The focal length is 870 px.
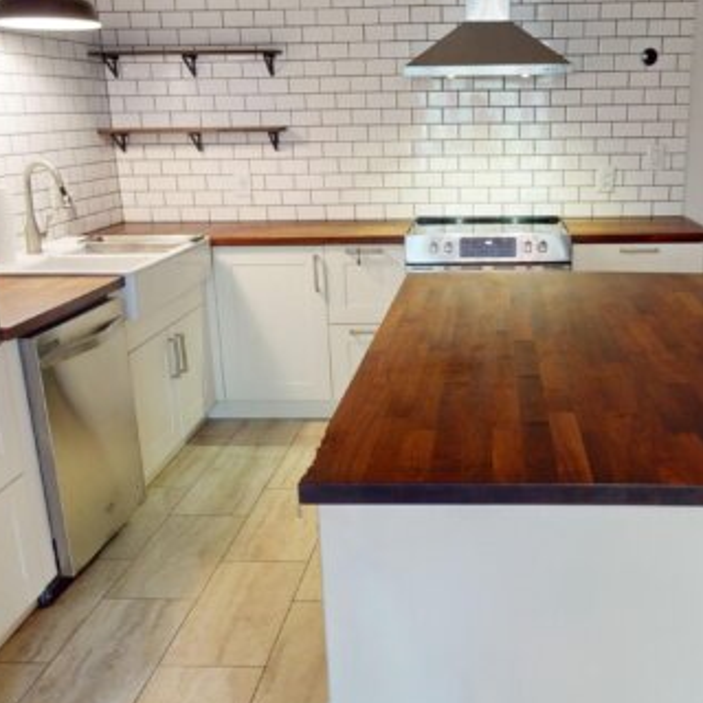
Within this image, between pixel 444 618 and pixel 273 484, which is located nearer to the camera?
pixel 444 618

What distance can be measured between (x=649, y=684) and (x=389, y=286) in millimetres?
2792

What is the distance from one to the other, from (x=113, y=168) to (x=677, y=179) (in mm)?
2835

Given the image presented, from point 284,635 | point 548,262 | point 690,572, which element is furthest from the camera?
point 548,262

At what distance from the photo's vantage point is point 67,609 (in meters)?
2.76

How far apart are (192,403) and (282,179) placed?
1.28m

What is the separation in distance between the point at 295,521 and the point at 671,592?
2.06m

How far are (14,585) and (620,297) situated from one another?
1.90 metres

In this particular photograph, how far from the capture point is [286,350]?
4169mm

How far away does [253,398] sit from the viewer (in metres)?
4.28

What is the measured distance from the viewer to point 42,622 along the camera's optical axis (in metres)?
2.70

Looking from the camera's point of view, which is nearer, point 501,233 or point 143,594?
point 143,594

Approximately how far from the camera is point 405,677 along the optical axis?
4.65ft

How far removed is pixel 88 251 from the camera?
3874mm

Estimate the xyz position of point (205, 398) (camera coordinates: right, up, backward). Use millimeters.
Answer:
(-670, -225, -4161)

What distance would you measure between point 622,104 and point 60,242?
2676mm

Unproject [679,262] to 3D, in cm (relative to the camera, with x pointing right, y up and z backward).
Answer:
(152, 41, -389)

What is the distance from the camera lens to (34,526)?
2680 mm

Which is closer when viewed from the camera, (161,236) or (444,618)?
(444,618)

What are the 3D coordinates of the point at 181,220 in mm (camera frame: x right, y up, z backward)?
(-855, 664, -4615)

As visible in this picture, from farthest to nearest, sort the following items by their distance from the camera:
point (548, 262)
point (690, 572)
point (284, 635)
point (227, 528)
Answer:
1. point (548, 262)
2. point (227, 528)
3. point (284, 635)
4. point (690, 572)

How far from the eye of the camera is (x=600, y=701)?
1.38 m

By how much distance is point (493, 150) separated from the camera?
14.2 ft
